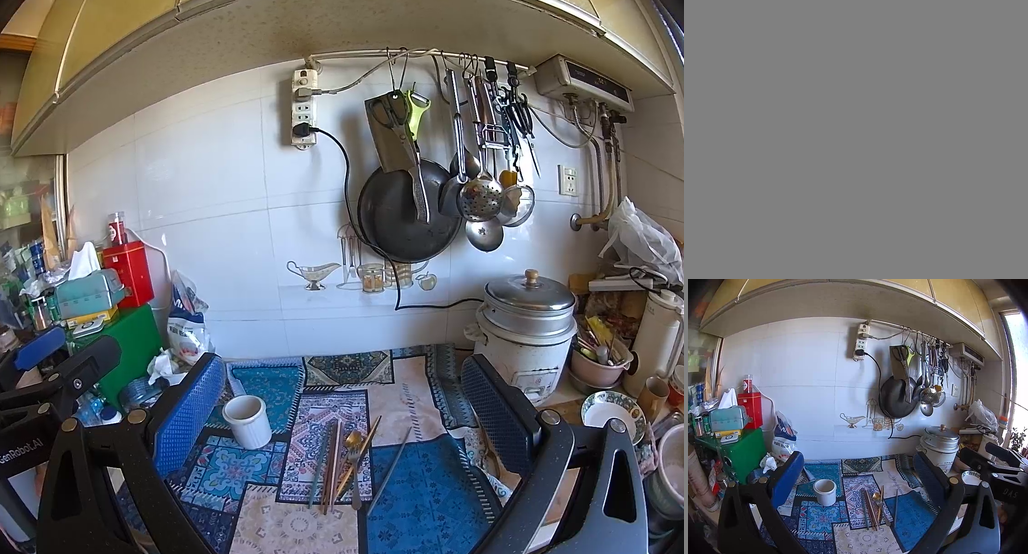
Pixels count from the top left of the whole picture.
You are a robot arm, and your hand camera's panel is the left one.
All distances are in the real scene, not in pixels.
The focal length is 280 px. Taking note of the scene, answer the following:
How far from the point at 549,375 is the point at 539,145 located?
59.0cm

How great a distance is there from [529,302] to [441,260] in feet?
0.83

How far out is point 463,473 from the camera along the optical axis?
15.36 inches

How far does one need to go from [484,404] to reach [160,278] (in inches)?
34.84

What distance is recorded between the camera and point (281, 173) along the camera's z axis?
635mm

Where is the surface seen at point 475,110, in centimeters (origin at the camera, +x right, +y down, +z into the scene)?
(28.8, -36.0, 48.0)

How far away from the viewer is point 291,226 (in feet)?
2.20

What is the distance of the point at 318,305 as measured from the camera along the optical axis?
2.380ft

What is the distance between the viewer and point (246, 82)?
56.5cm

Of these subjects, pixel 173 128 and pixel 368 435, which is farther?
pixel 173 128

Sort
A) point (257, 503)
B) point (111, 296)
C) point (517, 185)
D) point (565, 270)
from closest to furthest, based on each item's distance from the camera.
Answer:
point (257, 503) → point (517, 185) → point (111, 296) → point (565, 270)

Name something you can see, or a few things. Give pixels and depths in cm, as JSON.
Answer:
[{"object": "rice cooker", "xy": [525, 328], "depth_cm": 46.5}]

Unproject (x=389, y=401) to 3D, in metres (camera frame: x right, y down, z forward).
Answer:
(0.117, 0.306, 0.636)

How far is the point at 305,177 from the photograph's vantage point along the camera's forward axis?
63.6cm

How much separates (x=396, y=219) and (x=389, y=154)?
0.14 meters

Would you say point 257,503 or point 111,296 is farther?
point 111,296

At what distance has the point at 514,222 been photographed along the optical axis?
1.866 ft

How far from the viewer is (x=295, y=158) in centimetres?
62.3
